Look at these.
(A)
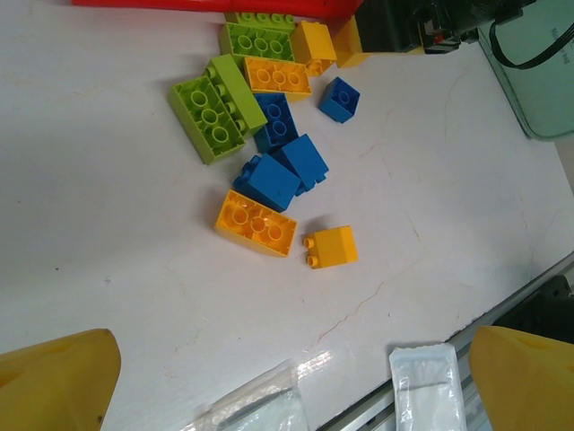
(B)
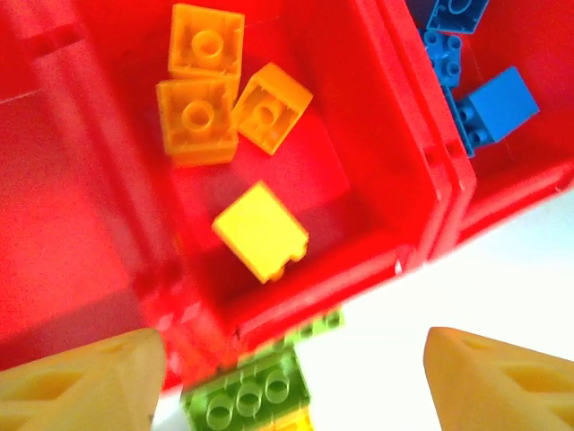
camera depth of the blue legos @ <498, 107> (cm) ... 20.7
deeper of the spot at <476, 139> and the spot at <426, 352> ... spot at <476, 139>
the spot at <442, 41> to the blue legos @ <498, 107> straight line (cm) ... 5.3
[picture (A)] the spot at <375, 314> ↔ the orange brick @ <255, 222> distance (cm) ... 15.6
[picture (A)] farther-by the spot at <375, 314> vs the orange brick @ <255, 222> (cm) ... 6.4
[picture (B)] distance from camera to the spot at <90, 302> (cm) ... 18.7
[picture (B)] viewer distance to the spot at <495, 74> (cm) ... 22.7
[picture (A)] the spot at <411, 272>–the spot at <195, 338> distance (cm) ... 23.6
